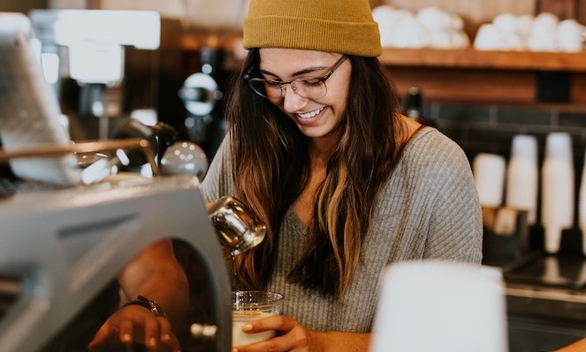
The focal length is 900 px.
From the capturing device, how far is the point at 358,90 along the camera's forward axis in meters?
1.64

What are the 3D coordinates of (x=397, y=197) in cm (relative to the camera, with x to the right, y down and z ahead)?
(20, 4, 172)

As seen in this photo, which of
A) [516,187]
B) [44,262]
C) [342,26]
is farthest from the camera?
[516,187]

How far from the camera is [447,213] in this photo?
1650 millimetres

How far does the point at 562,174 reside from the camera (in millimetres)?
3199

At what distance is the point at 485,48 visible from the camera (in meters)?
3.20

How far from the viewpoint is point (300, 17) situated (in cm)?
157

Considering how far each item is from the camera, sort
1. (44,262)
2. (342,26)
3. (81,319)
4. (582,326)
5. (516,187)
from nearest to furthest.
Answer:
(44,262) → (81,319) → (342,26) → (582,326) → (516,187)

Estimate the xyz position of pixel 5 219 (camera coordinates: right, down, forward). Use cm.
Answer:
(-21, 3, 67)

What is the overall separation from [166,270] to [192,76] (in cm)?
255

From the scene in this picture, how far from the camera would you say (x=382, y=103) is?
5.54 feet

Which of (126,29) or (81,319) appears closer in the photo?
(81,319)

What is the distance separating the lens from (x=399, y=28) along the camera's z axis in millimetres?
3295

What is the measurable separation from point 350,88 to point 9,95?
35.1 inches

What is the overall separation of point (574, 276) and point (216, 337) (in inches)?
82.5

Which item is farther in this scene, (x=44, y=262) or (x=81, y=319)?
(x=81, y=319)

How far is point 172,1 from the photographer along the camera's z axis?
3.94 meters

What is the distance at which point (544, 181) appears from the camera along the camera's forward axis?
3.25m

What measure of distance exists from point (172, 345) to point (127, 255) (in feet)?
0.93

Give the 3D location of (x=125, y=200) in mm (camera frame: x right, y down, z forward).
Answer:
(-151, 22, 809)

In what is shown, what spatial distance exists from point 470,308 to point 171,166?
0.54 metres

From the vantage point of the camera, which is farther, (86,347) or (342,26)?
(342,26)

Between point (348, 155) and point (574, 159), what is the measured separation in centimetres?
194
